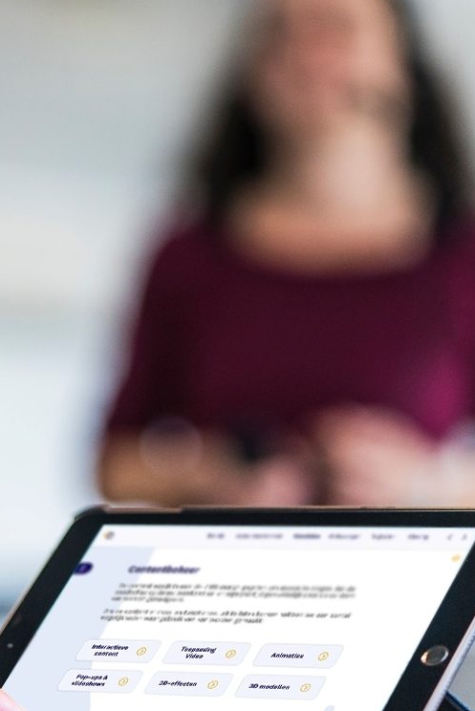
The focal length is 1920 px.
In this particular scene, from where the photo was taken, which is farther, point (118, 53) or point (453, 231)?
point (118, 53)

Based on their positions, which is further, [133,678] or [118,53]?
[118,53]

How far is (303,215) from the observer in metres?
2.59

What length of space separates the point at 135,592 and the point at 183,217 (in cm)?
186

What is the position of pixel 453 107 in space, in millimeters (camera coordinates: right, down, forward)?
(293, -337, 2615)

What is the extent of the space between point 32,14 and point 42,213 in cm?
37

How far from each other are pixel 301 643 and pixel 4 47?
2701mm

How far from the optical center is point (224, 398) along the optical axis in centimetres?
242

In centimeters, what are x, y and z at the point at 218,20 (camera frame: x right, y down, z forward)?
(-4, -67, 383)

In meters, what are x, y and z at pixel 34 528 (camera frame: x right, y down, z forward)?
(-0.37, 0.32, 3.54)

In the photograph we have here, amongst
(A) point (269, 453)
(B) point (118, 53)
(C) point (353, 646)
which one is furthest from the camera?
(B) point (118, 53)

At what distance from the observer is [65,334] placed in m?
3.59

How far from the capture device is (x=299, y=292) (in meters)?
2.47

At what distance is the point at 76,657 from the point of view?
3.14ft

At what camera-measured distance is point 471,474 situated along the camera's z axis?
2.58 metres

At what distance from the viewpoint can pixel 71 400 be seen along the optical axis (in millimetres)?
3608

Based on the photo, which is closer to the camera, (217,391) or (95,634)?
(95,634)

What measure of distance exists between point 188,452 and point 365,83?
1.83 feet

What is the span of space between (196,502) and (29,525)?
1.29 meters

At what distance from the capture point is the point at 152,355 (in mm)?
2518

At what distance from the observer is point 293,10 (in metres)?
2.53

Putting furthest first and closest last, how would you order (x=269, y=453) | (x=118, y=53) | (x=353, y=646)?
(x=118, y=53)
(x=269, y=453)
(x=353, y=646)

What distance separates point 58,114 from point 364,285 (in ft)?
4.17
